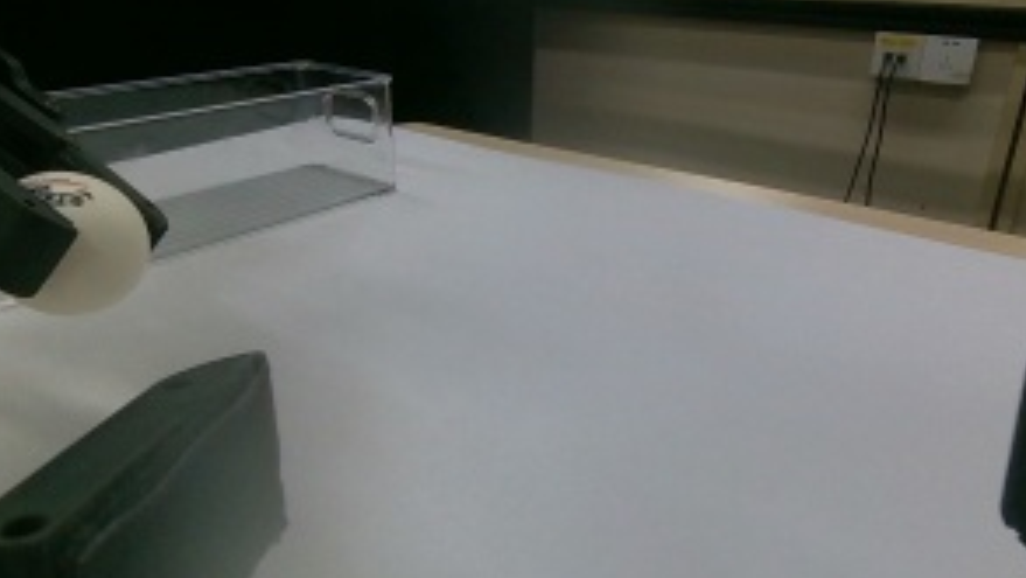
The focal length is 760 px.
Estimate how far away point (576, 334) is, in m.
0.322
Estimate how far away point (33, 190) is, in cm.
19.4
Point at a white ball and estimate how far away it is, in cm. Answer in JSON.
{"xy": [96, 271], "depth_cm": 20.1}
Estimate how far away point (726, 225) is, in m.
0.438
